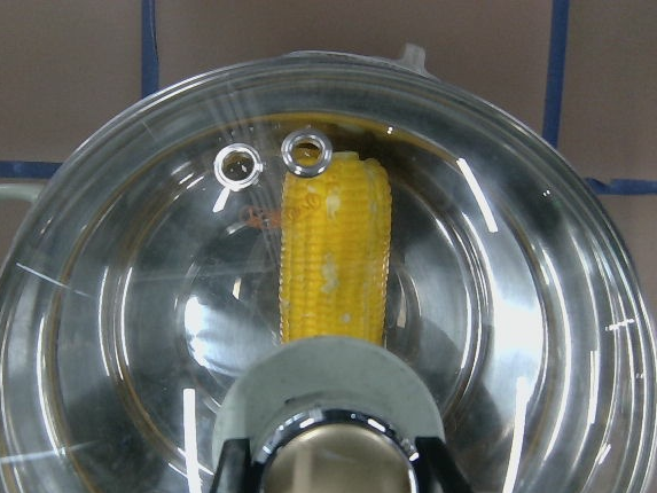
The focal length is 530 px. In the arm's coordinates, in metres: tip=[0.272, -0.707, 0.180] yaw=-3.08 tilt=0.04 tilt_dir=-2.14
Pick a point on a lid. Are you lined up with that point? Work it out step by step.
Lid: pixel (477, 260)
Where the gripper would land: (331, 467)
Gap right in the picture ≈ 0.080 m
Gap up in the picture ≈ 0.054 m
Picture right, in the arm's axes = (cos(yaw), sin(yaw)) = (cos(-3.08), sin(-3.08)) = (-0.998, -0.062)
Picture up, in the arm's axes = (-sin(yaw), cos(yaw)) = (0.062, -0.998)
Move = gap right · picture right + gap up · picture up = 0.080 · (-0.998, -0.062) + 0.054 · (0.062, -0.998) = (-0.076, -0.059) m
New position = tip + move = (0.272, -0.707) + (-0.076, -0.059) = (0.196, -0.766) m
Length of the move = √((-0.076)² + (-0.059)²) = 0.096 m
Lined up (within 0.02 m)? 0.096 ≥ 0.02, so no
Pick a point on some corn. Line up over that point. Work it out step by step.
Corn: pixel (337, 212)
Where the gripper would land: (331, 467)
Gap right in the picture ≈ 0.011 m
Gap up in the picture ≈ 0.078 m
Picture right, in the arm's axes = (cos(yaw), sin(yaw)) = (cos(-3.08), sin(-3.08)) = (-0.998, -0.062)
Picture up, in the arm's axes = (-sin(yaw), cos(yaw)) = (0.062, -0.998)
Move = gap right · picture right + gap up · picture up = 0.011 · (-0.998, -0.062) + 0.078 · (0.062, -0.998) = (-0.006, -0.079) m
New position = tip + move = (0.272, -0.707) + (-0.006, -0.079) = (0.266, -0.786) m
Length of the move = √((-0.006)² + (-0.079)²) = 0.079 m
Lined up to begin with (within 0.02 m)? 0.079 ≥ 0.02, so no
